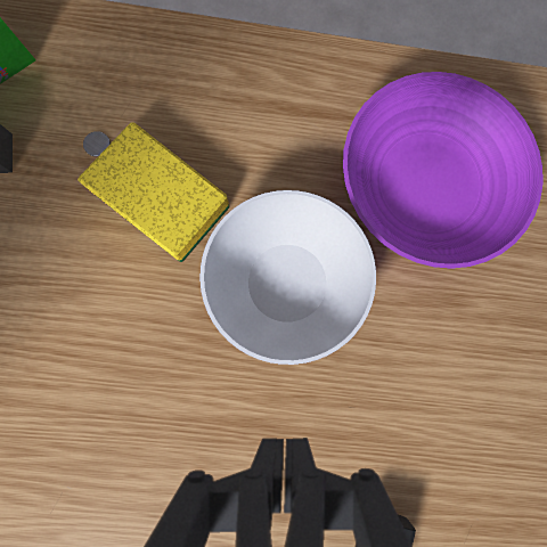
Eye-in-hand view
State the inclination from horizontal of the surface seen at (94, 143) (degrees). 0°.
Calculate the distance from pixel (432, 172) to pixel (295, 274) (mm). 132 mm.
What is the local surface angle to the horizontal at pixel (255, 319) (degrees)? 45°.
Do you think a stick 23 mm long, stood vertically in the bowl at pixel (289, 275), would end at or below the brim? Yes.
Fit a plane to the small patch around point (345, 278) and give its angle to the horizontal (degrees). 50°.
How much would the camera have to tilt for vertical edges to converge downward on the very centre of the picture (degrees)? 9°.
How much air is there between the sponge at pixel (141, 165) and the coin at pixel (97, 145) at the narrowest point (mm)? 10 mm.
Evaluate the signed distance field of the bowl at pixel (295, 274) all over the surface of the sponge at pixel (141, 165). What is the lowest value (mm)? 18 mm.
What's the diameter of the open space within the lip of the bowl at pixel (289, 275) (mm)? 107 mm.
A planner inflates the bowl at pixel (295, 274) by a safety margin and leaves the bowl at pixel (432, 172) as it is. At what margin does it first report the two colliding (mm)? 9 mm.
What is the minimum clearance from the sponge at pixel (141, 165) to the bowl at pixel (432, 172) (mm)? 82 mm.
